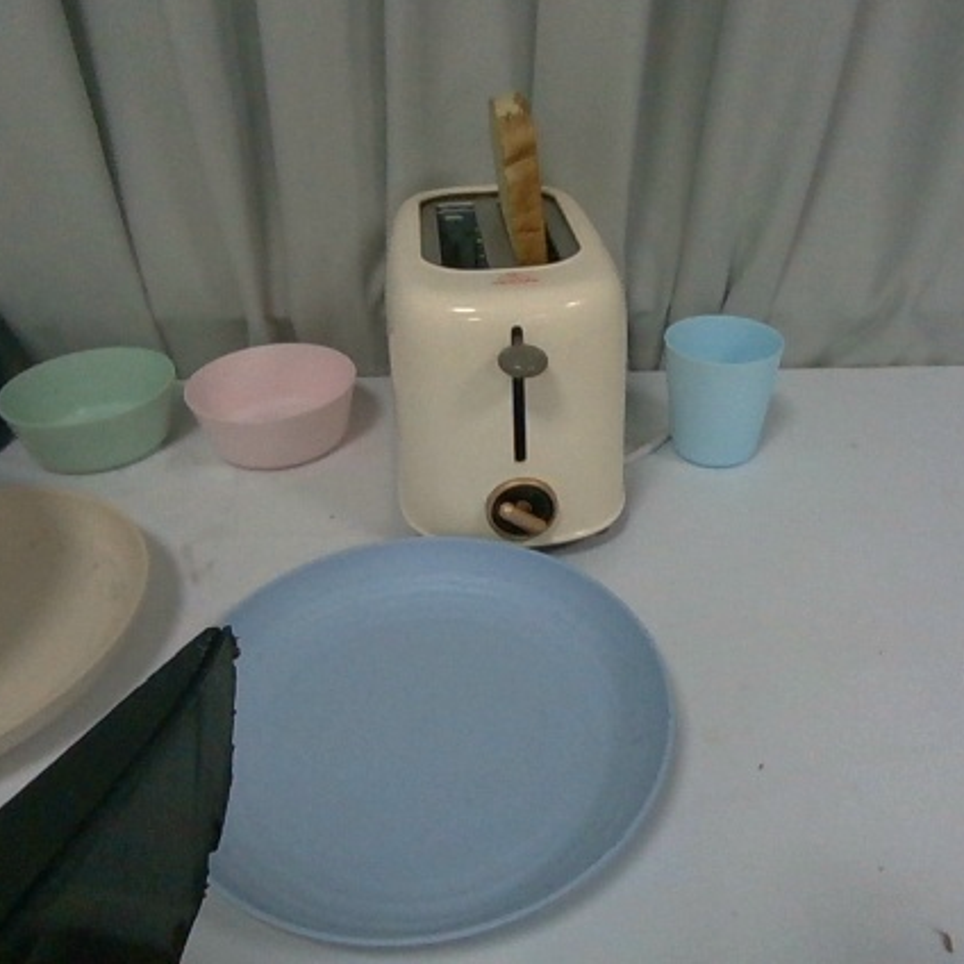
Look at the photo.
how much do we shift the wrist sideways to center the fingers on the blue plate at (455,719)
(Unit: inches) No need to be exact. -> Left: 1 in
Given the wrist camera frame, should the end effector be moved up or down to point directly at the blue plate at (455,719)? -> Down
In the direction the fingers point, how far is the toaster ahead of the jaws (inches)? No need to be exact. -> About 13 in
